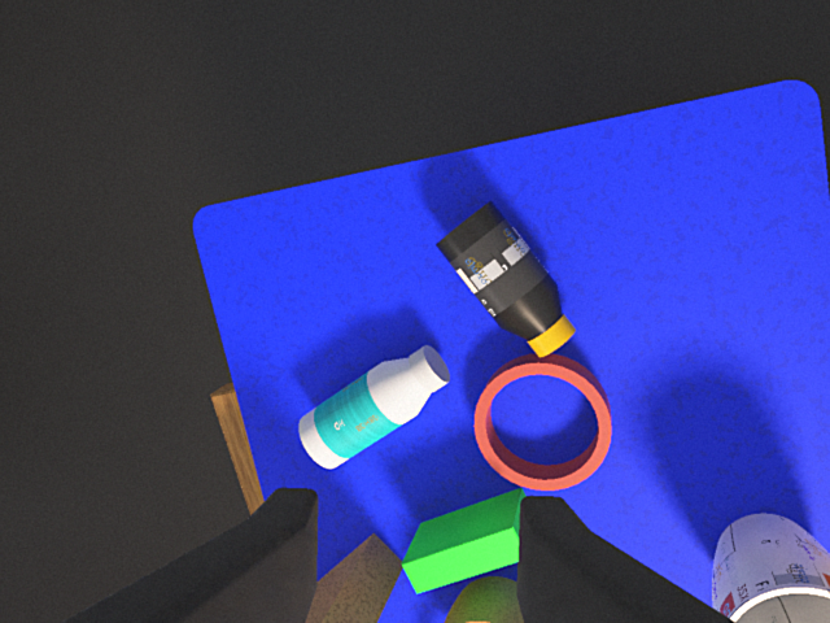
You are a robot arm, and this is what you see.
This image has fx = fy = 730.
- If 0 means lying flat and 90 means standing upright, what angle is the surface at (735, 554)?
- 84 degrees
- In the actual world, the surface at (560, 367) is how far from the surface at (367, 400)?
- 13.2 cm
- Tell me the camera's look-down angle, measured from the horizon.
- 70 degrees
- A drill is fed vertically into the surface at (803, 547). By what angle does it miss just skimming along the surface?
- 6 degrees
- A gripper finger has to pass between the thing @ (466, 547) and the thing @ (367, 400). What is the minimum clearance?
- 7.6 cm
